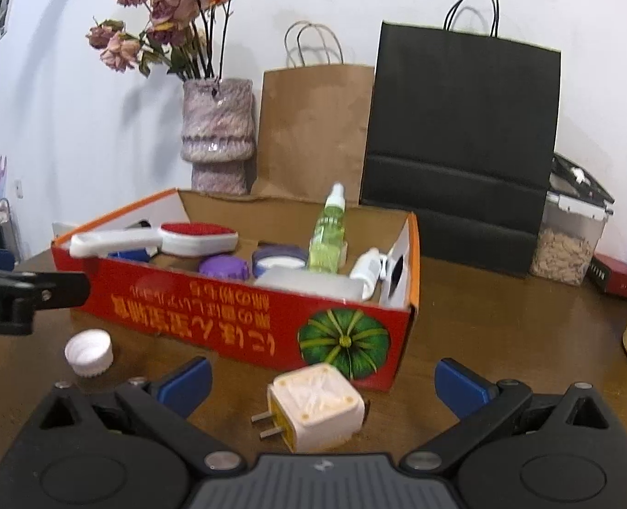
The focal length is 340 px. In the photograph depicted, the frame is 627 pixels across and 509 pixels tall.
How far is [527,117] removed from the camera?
351 millimetres

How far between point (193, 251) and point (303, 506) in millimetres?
320

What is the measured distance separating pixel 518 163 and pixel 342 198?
238mm

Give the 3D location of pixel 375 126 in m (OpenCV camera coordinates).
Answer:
(0.083, -0.176, 0.440)

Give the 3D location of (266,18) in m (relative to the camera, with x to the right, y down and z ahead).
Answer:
(-0.094, -0.454, 0.536)

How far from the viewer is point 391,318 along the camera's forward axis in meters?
0.195

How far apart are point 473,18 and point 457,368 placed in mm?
563

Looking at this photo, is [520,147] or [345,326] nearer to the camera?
[345,326]

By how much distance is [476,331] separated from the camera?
0.964 feet

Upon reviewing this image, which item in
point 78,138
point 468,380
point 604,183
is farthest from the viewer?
point 78,138

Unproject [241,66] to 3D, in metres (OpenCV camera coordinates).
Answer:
(-0.142, -0.371, 0.590)

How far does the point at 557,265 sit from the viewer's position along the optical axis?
0.400 metres

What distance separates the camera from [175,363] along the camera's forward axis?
236 mm

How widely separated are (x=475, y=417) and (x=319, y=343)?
0.501ft

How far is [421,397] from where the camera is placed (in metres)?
0.217

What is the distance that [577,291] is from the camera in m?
0.384

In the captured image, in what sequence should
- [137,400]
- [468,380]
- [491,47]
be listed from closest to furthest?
[137,400] < [468,380] < [491,47]

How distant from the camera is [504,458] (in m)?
0.048

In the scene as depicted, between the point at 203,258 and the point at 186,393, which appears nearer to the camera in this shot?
the point at 186,393

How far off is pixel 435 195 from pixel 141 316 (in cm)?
37.9

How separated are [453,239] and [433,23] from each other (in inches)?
14.19

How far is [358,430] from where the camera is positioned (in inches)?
7.48

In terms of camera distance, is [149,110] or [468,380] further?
[149,110]
